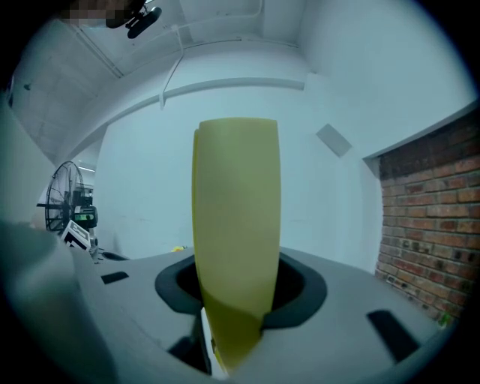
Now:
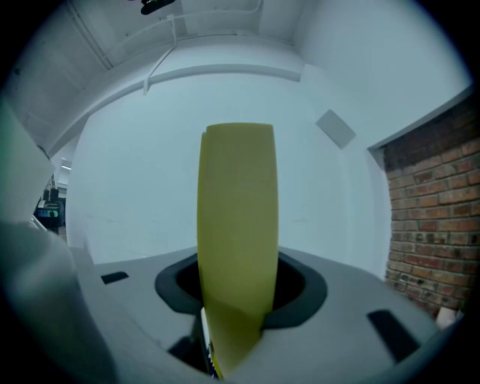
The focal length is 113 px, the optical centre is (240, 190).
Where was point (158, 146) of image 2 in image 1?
[182, 160]
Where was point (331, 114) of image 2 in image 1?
[330, 128]
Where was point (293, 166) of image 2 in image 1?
[292, 176]
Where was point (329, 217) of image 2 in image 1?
[322, 218]
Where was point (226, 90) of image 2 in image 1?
[235, 106]
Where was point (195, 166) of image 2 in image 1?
hidden
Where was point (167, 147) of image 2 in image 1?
[190, 161]
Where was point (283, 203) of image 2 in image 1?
[282, 207]
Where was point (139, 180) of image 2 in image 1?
[168, 187]
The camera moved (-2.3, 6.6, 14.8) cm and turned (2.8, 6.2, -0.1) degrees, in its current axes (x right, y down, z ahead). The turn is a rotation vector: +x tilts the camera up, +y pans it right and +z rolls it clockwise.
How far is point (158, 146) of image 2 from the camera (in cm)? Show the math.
Same point in image 1: (182, 160)
Lens distortion: too large to triangulate
Depth by eye ≈ 49.9 cm
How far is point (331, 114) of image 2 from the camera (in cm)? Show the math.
Same point in image 1: (330, 128)
Lens distortion: too large to triangulate
Depth by eye ≈ 44.2 cm
